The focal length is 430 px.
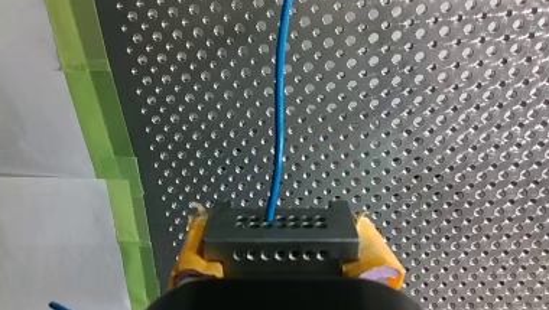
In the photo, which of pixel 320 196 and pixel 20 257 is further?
pixel 20 257

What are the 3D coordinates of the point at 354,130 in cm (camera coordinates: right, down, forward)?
(7.9, -2.4, 42.9)

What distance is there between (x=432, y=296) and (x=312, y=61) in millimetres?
297

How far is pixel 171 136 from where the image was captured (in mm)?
455

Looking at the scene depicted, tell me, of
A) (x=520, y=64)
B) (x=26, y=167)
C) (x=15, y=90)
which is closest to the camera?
(x=520, y=64)

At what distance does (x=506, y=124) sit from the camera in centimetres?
40.8

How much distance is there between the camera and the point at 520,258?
45.7cm

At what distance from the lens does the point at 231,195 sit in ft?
1.55

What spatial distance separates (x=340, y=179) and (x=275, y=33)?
0.16 m

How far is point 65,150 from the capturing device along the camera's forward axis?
0.48m

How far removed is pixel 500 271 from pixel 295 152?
0.26 meters

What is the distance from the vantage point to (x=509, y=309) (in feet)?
1.58

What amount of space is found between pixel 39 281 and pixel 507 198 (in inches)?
22.73

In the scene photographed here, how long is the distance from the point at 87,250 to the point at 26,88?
20.3cm

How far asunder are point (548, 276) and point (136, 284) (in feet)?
1.55

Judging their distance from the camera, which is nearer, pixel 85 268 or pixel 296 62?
pixel 296 62

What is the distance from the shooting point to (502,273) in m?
0.47

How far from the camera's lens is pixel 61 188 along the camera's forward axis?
0.50m

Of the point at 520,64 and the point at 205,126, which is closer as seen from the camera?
the point at 520,64

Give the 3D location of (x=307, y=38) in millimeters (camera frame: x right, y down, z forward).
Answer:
(30, -106, 402)

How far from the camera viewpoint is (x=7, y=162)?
0.50m

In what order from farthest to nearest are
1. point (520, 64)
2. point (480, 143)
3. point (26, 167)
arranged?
point (26, 167), point (480, 143), point (520, 64)

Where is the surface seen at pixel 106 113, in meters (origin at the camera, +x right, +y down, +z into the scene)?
(-0.175, -0.043, 0.455)
